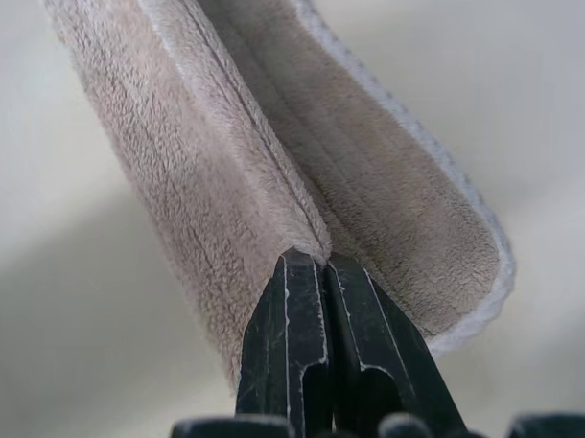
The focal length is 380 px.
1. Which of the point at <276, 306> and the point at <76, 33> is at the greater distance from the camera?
point at <76, 33>
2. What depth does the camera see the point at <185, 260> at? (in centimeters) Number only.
12.4
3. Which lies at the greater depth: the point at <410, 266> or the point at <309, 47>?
point at <309, 47>
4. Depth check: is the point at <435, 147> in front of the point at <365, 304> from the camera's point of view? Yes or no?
No
